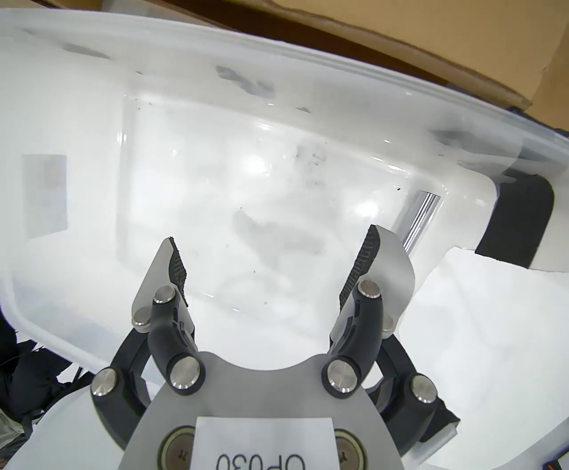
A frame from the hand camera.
Check whether the distance from the camera to the chrome rod located at column 421, row 217 exceeds 7 centimeters. yes
I'm checking: the point at column 206, row 100 further than 7 centimeters from the camera? yes
The point at column 146, row 86 — depth in centimeters? Answer in a sentence. The image puts the point at column 146, row 86 at a depth of 17.0 centimeters.
What distance separates the point at column 472, row 421 from the camera in centimeters? Answer in a sentence. The camera is separated from the point at column 472, row 421 by 21.7 centimeters.
How far from the camera would you say the point at column 457, row 240 is in centimeters? Answer in a sentence. The point at column 457, row 240 appears at a camera distance of 16.1 centimeters.
Please report the distance between the lens and the point at column 219, row 379. Answer in centimeters. Answer in a sentence. Along the camera's viewing axis, the point at column 219, row 379 is 5.9 centimeters out.
Where along the depth axis is the point at column 370, row 334, counting from the camera in centimeters? Answer in a sentence. The range from the camera to the point at column 370, row 334 is 6.9 centimeters.
Report the depth value at the point at column 225, row 167. Answer in centimeters. Answer in a sentence. The distance between the camera and the point at column 225, row 167 comes out to 17.9 centimeters.
